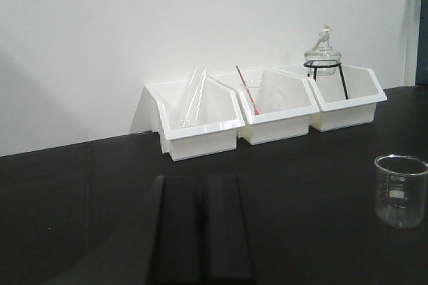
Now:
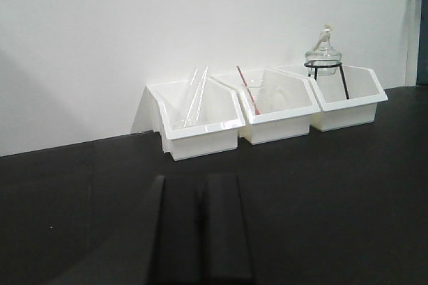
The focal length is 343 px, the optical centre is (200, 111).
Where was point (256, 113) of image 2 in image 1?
[256, 113]
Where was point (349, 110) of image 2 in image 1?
[348, 110]
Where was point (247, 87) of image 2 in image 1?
[247, 87]
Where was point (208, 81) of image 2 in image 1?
[207, 81]
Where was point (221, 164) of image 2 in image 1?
[220, 164]
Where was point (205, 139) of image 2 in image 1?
[204, 139]
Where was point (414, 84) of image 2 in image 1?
[413, 84]
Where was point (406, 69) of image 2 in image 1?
[406, 69]
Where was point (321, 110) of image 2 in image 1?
[320, 110]
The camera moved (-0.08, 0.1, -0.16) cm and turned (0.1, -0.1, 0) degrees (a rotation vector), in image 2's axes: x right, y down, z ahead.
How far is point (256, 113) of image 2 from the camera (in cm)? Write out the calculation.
Match in image 1: (256, 113)
Lens distortion: small
Corrected for the turn = (256, 113) rotated by (-0.1, 0.1, 0) degrees = (257, 114)
Parallax in x = 257 − 256 = 1 px, too small to triangulate
Estimated depth ≈ 78.8 cm
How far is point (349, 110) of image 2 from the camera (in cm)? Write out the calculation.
Match in image 1: (348, 110)
Lens distortion: small
Corrected for the turn = (348, 110) rotated by (-0.1, 0.1, 0) degrees = (349, 111)
Parallax in y = 111 − 110 = 1 px, too small to triangulate
Estimated depth ≈ 72.1 cm
